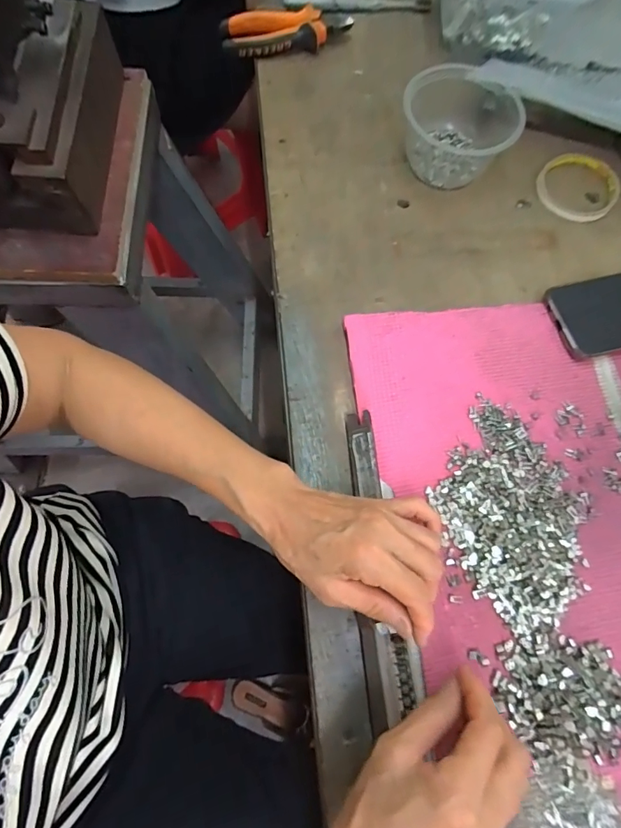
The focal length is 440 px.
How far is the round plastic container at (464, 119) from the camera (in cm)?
45.8
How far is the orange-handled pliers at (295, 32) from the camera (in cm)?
51.2
